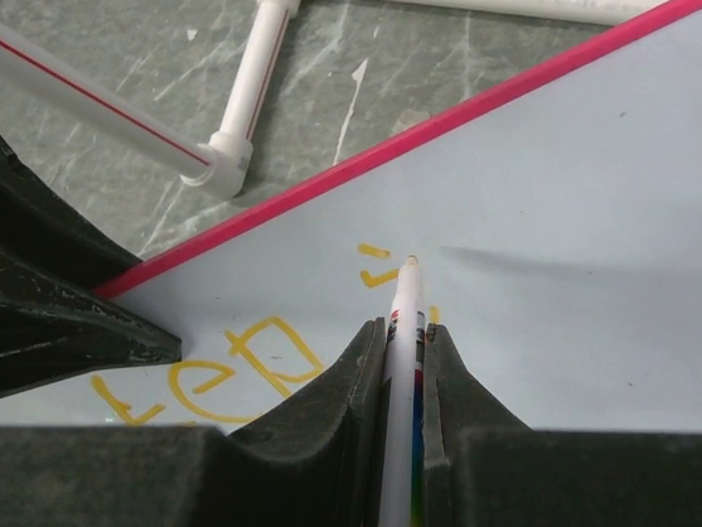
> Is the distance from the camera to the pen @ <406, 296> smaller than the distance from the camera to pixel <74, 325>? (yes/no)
Yes
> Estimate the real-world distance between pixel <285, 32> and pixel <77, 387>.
Straight-line distance, pixel <285, 32> to pixel <77, 387>: 35.4 cm.
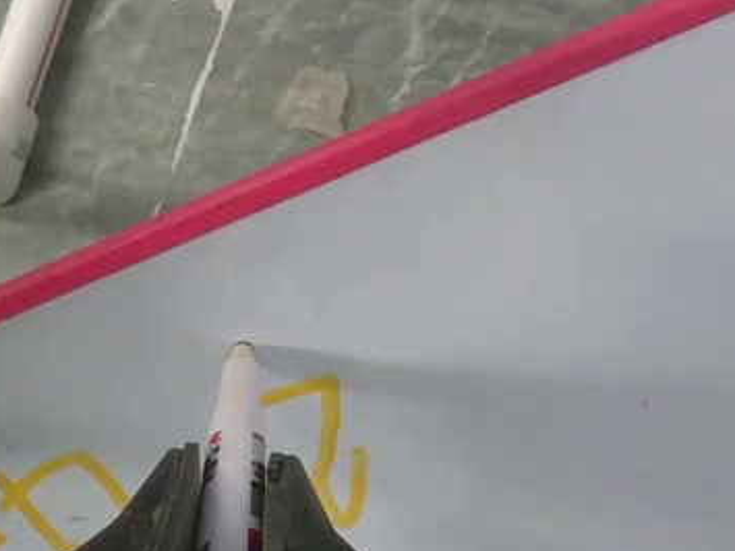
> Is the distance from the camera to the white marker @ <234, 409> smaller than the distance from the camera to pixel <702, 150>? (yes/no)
Yes
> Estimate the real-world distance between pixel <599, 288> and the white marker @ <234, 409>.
Straight-line distance, pixel <599, 288> to the white marker @ <234, 409>: 8.0 cm.
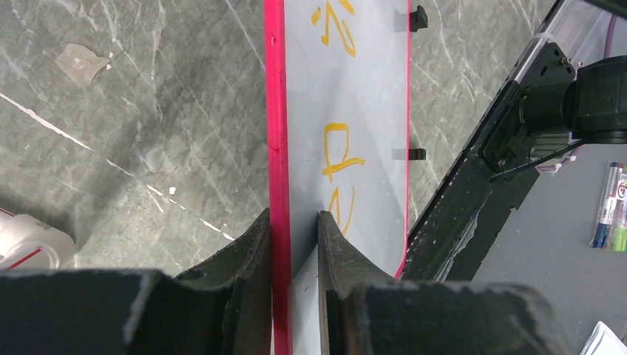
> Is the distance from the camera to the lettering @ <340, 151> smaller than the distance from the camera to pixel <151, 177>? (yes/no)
Yes
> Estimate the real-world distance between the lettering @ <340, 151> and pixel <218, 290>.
Straight-line distance, the lettering @ <340, 151> to pixel <218, 290>: 11.9 cm.
